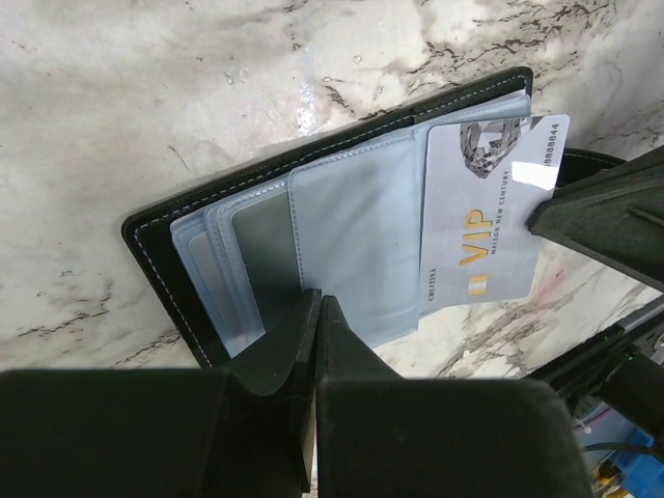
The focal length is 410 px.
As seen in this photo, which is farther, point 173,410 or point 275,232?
point 275,232

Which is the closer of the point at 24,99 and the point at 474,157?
the point at 24,99

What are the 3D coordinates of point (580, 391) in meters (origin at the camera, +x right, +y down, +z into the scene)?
(0.245, 0.137, 0.401)

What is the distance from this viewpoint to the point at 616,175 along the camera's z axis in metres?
0.162

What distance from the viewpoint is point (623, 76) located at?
7.77 inches

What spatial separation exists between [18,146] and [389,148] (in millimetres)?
105

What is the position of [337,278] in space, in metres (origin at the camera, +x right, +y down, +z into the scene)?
(0.001, 0.009, 0.156)

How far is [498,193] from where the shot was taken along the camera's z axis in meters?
0.164

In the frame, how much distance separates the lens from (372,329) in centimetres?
18.0

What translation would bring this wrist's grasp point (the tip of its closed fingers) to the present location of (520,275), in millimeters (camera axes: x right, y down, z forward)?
(95, -9, 43)

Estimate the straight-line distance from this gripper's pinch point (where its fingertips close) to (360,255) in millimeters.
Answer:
25

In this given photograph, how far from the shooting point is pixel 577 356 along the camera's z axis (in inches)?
14.31

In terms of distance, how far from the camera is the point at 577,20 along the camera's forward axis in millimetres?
164

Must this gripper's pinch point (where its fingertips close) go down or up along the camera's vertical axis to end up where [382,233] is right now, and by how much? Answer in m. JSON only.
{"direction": "up", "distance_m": 0.026}

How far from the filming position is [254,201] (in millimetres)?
125

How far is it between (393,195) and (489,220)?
0.160 ft

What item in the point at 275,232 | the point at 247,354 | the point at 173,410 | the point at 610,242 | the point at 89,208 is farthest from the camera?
the point at 610,242

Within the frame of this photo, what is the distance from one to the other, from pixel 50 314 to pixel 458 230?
0.148 m

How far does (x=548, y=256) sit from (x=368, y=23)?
0.190 metres

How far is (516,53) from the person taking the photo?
157mm

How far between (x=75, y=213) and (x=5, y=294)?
30mm

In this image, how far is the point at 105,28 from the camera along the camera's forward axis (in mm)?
92

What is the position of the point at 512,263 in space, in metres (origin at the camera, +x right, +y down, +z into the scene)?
(0.082, 0.004, 0.188)

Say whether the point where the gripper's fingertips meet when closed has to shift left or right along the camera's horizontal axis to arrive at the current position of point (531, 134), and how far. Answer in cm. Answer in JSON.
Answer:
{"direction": "right", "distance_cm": 8.0}

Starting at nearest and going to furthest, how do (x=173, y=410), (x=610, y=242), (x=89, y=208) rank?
(x=173, y=410)
(x=89, y=208)
(x=610, y=242)

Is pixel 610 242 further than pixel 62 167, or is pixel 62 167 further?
pixel 610 242

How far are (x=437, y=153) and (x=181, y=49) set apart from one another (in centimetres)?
9.2
